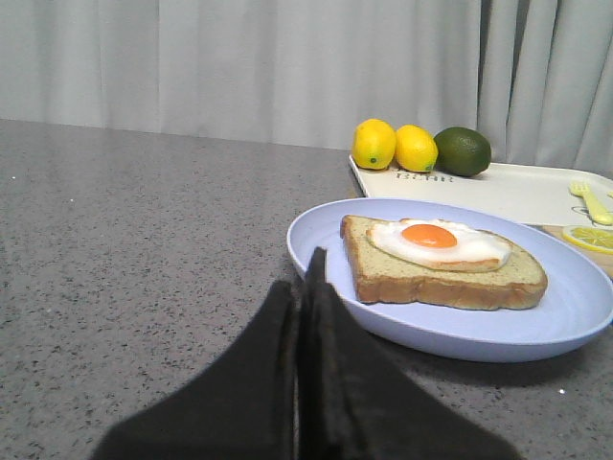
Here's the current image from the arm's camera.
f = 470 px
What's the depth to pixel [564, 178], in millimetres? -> 707 mm.
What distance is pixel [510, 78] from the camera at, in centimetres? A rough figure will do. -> 76 cm.
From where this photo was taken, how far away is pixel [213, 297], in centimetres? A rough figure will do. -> 31 cm.
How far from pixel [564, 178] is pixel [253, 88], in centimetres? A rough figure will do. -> 49 cm.
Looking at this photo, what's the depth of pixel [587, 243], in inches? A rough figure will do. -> 16 in.
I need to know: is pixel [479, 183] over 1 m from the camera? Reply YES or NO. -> NO.
